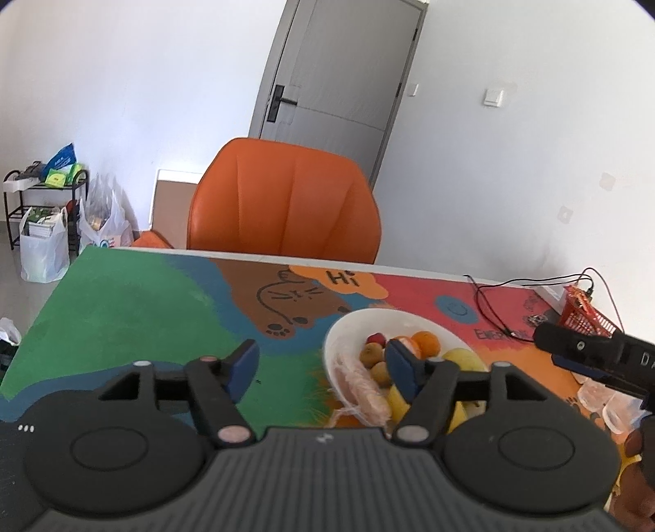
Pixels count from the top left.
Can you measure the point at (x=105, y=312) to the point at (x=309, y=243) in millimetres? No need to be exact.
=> 556 mm
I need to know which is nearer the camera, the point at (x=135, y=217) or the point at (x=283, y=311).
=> the point at (x=283, y=311)
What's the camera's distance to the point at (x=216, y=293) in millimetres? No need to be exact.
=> 380 mm
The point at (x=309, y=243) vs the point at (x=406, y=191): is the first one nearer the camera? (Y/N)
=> Y
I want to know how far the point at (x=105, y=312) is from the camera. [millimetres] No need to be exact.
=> 282 mm
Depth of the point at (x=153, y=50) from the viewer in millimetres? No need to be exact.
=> 1150 mm
